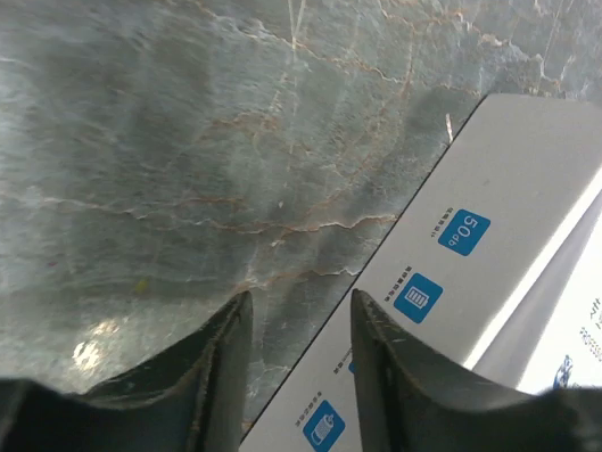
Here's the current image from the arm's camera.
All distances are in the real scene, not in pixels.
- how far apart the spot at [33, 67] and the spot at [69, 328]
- Roughly 7.4 centimetres
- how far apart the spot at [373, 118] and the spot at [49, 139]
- Roughly 10.4 centimetres
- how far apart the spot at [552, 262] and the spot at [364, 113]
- Roughly 8.0 centimetres
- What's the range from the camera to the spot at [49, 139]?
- Roughly 11.5 centimetres
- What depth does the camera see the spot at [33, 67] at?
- Roughly 10.8 centimetres
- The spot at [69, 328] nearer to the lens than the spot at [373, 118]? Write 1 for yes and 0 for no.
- 1
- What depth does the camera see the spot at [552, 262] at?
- Roughly 14.0 centimetres
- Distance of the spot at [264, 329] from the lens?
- Roughly 17.2 centimetres
